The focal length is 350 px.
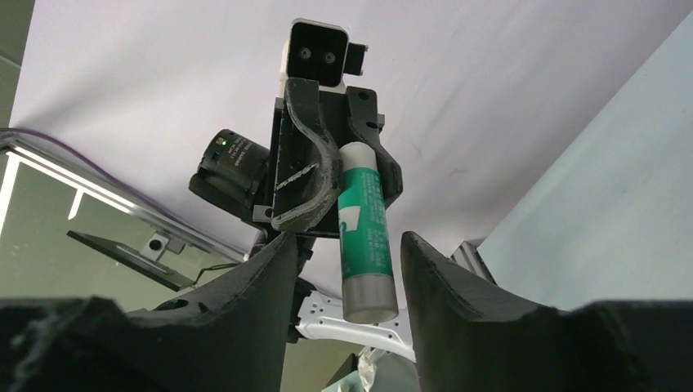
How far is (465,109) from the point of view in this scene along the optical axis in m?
0.657

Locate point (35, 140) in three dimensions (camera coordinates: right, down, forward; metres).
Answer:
(-0.622, -0.114, 0.690)

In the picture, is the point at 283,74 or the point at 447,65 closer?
the point at 283,74

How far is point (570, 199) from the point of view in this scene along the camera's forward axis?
1.862 ft

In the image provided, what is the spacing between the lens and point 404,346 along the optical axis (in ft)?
1.586

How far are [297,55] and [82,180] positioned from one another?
671 millimetres

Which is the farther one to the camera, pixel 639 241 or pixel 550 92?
pixel 550 92

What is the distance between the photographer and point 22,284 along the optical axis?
1.001m

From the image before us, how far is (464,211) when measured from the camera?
742 mm

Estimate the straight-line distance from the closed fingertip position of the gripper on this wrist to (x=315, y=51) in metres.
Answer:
0.162

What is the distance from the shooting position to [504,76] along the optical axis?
24.80 inches

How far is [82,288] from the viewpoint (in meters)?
1.019

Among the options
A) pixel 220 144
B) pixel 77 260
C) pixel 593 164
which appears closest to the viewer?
pixel 220 144

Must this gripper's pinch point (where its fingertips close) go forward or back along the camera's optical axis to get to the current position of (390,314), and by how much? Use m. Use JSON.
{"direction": "back", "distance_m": 0.032}

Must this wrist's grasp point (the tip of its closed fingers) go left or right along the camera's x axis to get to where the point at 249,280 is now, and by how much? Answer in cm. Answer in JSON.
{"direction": "left", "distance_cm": 2.5}

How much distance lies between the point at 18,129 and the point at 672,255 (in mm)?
1072

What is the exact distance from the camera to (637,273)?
1.364ft

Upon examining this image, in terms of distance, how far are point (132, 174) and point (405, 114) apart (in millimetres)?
566

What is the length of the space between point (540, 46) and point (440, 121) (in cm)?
20.9

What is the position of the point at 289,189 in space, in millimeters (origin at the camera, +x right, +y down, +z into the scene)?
(-34, -4, 203)

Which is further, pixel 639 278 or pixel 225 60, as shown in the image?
pixel 225 60

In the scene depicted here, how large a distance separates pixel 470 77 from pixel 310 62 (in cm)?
46.6

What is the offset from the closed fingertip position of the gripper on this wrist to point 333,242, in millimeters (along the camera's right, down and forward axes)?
(-33, 82, 623)

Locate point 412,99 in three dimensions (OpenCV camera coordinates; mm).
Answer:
(117, -182, 650)

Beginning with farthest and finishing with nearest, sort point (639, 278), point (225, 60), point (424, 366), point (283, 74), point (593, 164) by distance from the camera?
point (225, 60) → point (593, 164) → point (639, 278) → point (283, 74) → point (424, 366)

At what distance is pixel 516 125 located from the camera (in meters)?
0.666

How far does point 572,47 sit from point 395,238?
48.4 cm
